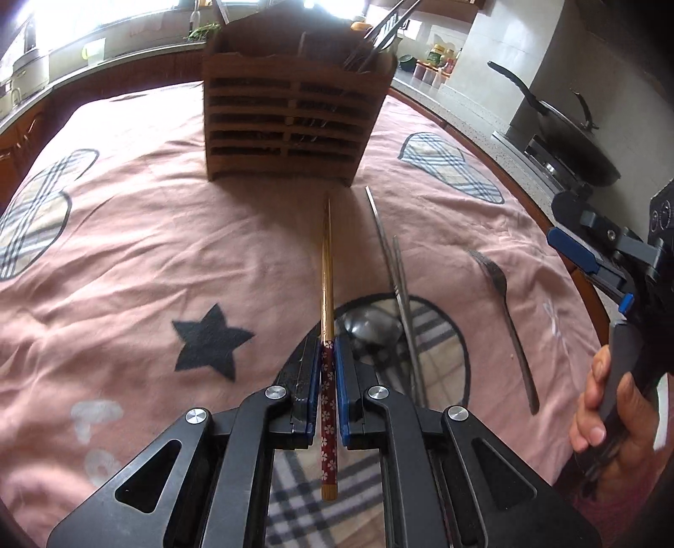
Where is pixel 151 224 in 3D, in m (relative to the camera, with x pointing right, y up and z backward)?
(-0.128, 0.039, -0.160)

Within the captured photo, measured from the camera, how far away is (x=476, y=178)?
0.34 m

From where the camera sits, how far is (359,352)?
0.15 metres

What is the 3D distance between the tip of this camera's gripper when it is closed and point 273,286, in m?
0.05

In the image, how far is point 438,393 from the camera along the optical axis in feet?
0.47

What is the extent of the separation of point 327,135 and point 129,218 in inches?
6.98

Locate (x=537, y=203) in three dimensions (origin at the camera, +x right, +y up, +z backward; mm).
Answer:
(397, 137, -350)

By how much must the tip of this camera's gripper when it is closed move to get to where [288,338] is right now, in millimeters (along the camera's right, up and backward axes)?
(-20, 0, -11)

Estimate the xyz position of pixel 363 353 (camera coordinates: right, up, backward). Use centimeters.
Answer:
(2.3, -4.5, -14.7)

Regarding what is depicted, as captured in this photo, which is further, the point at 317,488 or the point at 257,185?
the point at 257,185

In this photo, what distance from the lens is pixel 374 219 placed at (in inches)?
8.73

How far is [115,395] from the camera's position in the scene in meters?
0.09

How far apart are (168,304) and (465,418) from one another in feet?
0.50

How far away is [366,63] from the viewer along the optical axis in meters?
0.17

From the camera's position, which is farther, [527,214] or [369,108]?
[527,214]

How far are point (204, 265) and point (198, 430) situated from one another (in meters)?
0.12

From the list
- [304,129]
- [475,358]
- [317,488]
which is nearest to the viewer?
[317,488]

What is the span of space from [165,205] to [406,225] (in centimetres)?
20.9

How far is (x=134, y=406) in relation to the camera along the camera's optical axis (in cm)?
9.4

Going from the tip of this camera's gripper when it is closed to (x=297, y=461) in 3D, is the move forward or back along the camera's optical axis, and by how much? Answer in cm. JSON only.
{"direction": "back", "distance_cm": 2.6}

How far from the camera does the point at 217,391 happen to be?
0.11 m

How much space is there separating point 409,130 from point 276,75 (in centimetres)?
34.9

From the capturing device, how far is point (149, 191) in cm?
17.9

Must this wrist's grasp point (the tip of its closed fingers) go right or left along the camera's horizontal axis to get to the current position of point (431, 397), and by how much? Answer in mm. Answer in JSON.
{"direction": "right", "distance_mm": 66}

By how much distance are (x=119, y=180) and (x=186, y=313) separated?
0.554ft

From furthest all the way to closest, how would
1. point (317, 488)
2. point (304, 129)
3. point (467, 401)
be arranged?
point (304, 129) → point (467, 401) → point (317, 488)

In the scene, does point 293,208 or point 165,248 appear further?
point 293,208
